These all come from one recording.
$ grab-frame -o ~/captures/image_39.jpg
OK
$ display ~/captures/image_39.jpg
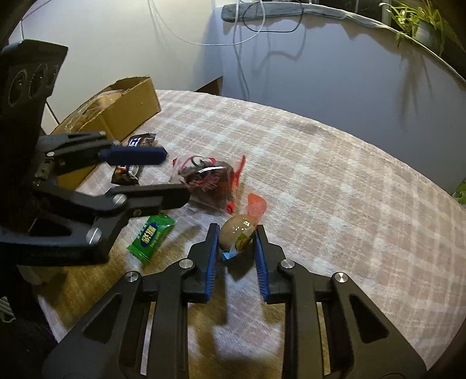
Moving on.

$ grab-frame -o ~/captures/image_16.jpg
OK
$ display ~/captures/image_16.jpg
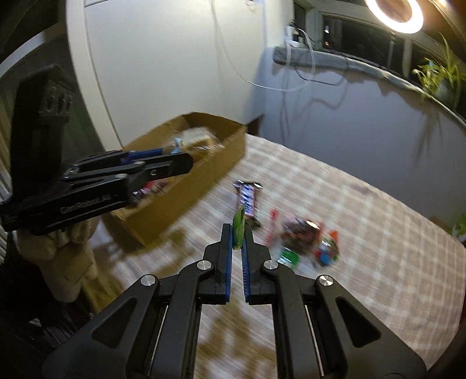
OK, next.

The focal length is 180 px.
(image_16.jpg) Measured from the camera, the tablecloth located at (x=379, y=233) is 0.198m away.
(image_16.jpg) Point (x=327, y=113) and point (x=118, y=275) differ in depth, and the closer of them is point (x=118, y=275).
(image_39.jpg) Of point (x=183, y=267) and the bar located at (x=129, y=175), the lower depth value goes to point (x=183, y=267).
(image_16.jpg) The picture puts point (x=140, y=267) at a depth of 0.192m.
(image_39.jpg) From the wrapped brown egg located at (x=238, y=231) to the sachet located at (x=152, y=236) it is 0.076m.
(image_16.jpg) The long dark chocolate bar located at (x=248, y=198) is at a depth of 0.243m.
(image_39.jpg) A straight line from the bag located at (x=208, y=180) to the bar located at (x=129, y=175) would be 0.095m long.
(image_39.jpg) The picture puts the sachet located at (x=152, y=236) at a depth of 0.131m.
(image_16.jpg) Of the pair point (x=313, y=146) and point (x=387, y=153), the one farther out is point (x=313, y=146).
